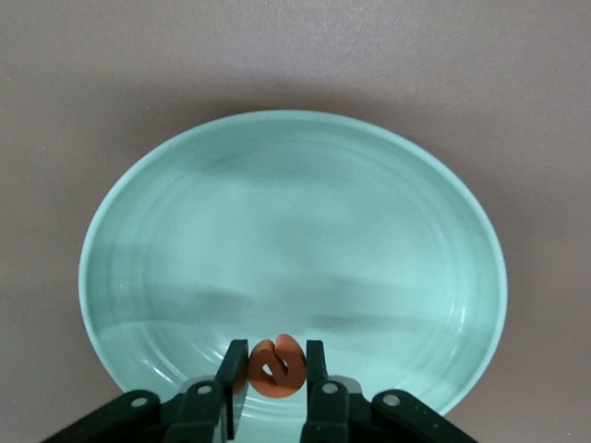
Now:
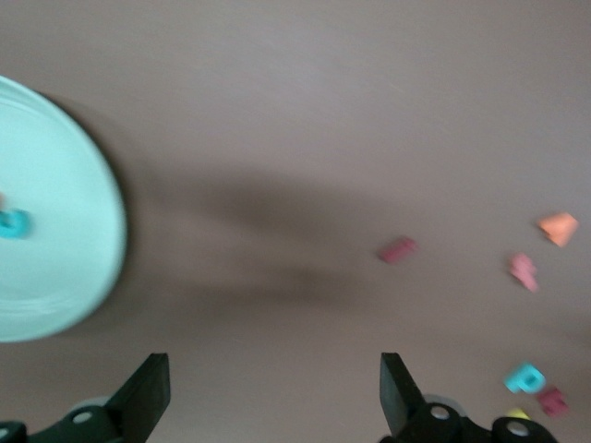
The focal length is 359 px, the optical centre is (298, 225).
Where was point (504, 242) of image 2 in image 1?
out of view
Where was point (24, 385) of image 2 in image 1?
out of view
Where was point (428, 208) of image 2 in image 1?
out of view
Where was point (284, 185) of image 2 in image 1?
out of view
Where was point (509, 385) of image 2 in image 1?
out of view
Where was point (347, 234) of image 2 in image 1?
out of view
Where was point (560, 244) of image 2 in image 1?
out of view
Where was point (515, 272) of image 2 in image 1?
out of view
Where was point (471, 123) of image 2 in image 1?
out of view
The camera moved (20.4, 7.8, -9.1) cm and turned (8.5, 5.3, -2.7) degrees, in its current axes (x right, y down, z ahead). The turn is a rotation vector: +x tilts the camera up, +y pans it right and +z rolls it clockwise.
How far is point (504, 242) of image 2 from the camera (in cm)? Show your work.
Same point in image 1: out of view, so can't triangulate
Depth by eye ≈ 30.4 cm
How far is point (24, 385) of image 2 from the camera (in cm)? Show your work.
Same point in image 1: out of view, so can't triangulate
Depth by eye ≈ 31.4 cm
